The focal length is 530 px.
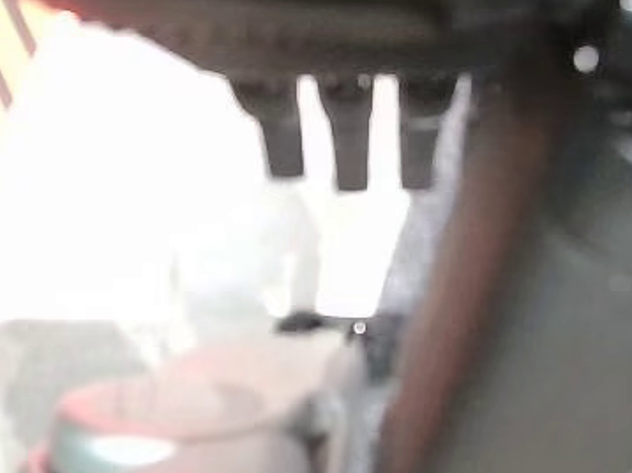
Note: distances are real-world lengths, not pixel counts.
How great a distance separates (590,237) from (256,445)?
0.377 feet

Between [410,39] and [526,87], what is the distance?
0.050 ft

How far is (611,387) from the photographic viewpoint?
0.07 m

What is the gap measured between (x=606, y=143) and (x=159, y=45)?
5.4 cm

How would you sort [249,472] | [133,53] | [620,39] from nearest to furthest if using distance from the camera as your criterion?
1. [620,39]
2. [249,472]
3. [133,53]

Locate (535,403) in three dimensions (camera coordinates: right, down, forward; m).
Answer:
(0.039, 0.030, 0.091)

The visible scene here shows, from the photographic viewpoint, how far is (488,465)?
106 millimetres

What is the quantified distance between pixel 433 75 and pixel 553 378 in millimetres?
54

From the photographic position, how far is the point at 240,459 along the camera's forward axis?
13.8cm

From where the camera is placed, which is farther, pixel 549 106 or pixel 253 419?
pixel 253 419

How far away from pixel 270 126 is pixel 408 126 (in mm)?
36

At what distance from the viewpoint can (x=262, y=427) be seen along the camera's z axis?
0.15 metres

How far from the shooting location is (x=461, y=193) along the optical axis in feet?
0.24

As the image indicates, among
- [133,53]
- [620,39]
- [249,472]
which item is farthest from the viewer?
[133,53]

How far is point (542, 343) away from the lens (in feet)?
0.27

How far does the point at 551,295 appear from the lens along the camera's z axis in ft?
0.20

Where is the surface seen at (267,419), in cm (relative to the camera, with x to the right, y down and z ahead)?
(-1.4, 5.4, 16.1)

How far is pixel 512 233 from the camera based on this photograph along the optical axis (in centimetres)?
6.2

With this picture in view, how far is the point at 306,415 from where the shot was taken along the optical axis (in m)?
0.17

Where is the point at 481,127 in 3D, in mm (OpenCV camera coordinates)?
(23, -15, 72)

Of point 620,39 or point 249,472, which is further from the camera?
point 249,472
